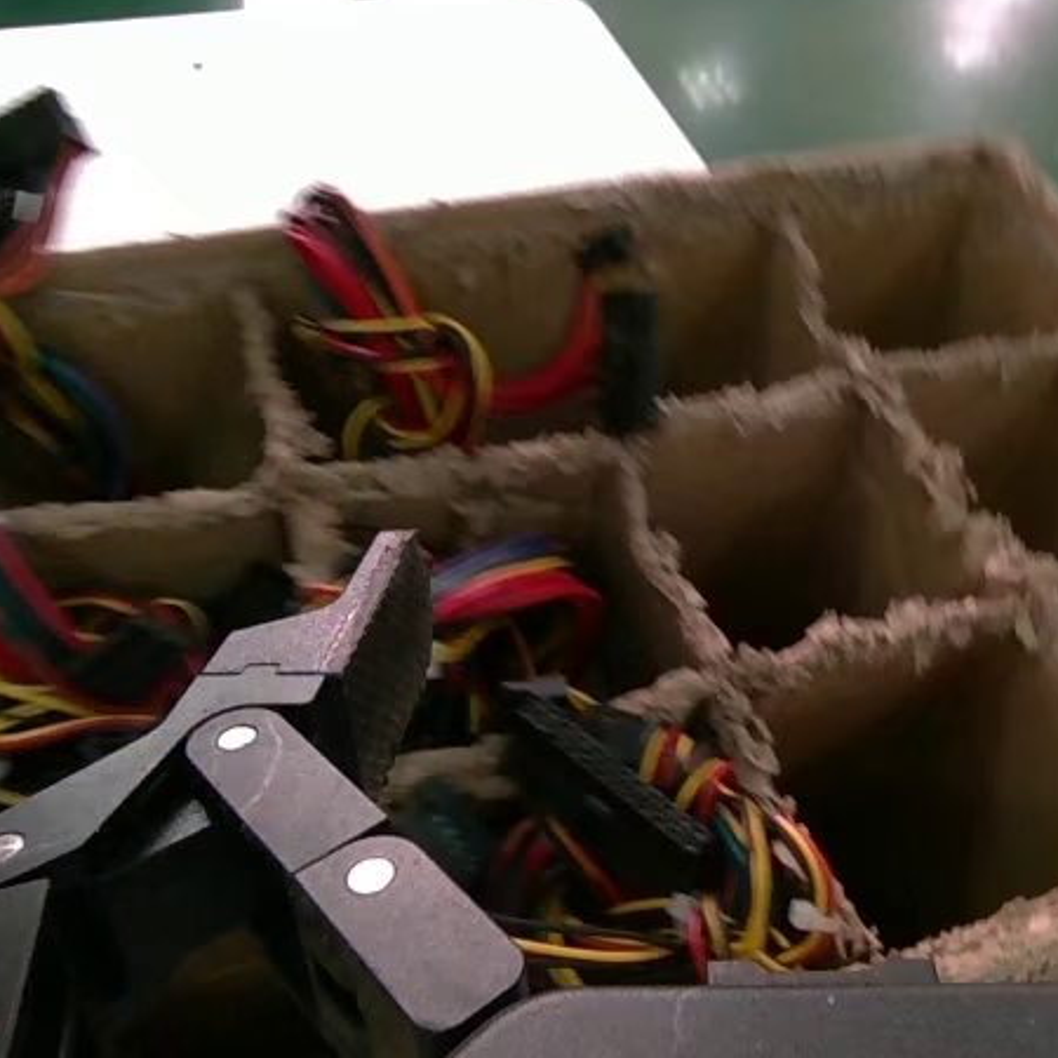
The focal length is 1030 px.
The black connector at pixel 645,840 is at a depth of 8.4 inches.
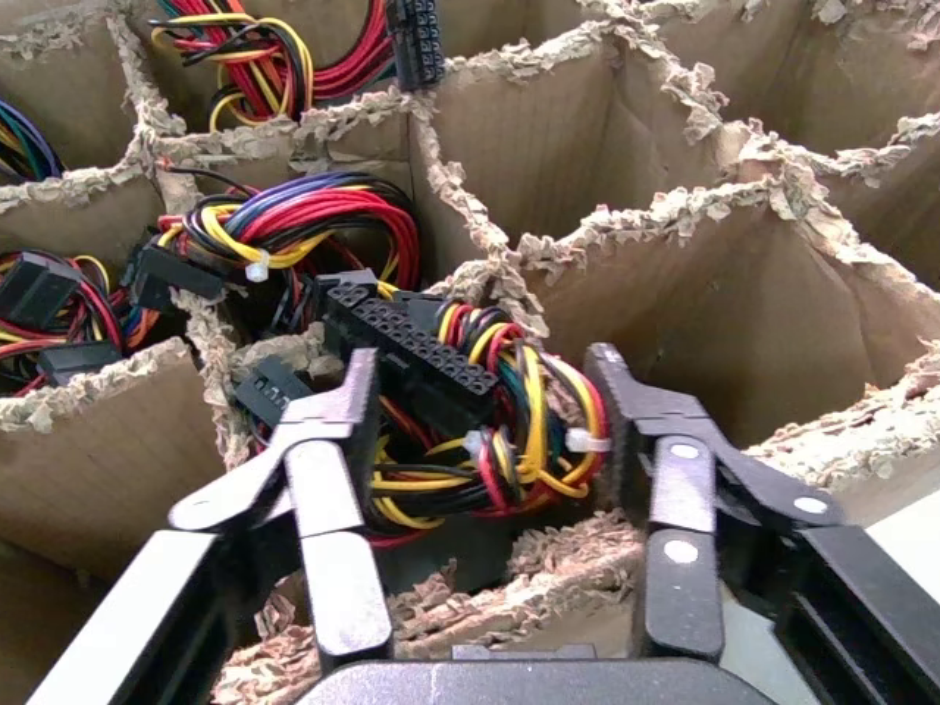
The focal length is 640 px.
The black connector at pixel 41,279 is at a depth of 7.2 inches.
